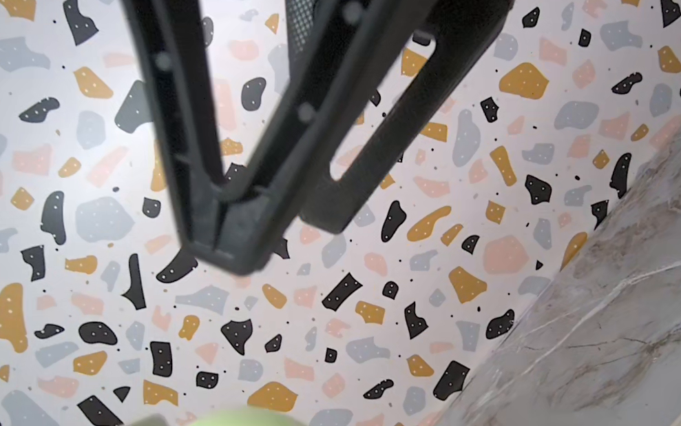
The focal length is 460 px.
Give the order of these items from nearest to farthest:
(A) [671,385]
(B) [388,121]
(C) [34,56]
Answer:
(B) [388,121], (A) [671,385], (C) [34,56]

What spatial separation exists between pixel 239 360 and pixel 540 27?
552 mm

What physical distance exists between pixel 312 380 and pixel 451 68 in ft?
1.760

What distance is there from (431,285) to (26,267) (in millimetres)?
488

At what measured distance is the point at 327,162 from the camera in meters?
0.086

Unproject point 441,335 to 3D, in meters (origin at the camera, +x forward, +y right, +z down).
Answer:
(0.610, 0.139, 0.159)

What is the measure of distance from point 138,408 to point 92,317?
4.74 inches

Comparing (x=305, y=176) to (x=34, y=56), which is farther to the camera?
(x=34, y=56)

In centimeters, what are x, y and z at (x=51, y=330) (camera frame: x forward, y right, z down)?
(58.2, -34.4, 13.6)

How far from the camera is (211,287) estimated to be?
0.593 metres

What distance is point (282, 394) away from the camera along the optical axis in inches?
23.67

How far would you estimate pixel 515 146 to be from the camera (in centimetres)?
60.6

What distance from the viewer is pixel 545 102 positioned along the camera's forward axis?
606 mm

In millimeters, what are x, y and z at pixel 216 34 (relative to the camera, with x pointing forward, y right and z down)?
(589, -138, -185)

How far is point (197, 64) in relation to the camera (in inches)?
3.50

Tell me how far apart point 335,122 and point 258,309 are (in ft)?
1.784

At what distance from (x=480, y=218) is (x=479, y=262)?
0.182ft

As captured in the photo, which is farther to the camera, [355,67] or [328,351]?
[328,351]

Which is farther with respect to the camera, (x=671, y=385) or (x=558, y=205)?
(x=558, y=205)

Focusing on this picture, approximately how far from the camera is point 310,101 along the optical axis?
79 millimetres

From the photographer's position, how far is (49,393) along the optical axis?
22.92 inches

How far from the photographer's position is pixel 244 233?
0.088 m

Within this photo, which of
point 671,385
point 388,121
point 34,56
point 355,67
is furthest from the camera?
point 34,56
